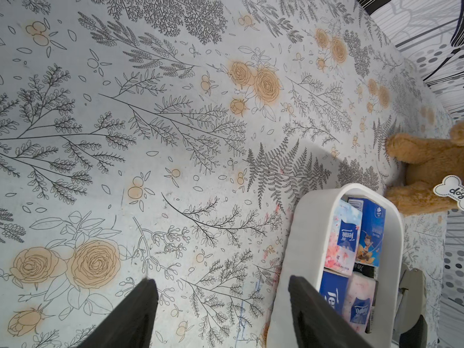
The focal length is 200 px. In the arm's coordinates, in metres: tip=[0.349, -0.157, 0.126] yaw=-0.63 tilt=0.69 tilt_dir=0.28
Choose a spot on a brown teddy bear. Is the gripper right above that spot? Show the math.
Brown teddy bear: pixel (414, 196)
Where the gripper would land: (167, 234)
Error right in the image ≈ 0.434 m
Error up in the image ≈ 0.029 m
Image right, in the arm's axes = (cos(yaw), sin(yaw)) = (cos(-0.63), sin(-0.63)) = (0.808, -0.589)
Image up, in the arm's axes = (-sin(yaw), cos(yaw)) = (0.589, 0.808)
Move = error right × image right + error up × image up = 0.434 × (0.808, -0.589) + 0.029 × (0.589, 0.808) = (0.368, -0.232) m
New position = tip + move = (0.349, -0.157) + (0.368, -0.232) = (0.717, -0.389) m
Length of the move = √(0.368² + (-0.232)²) = 0.435 m
Lined up (within 0.02 m)? 0.435 ≥ 0.02, so no
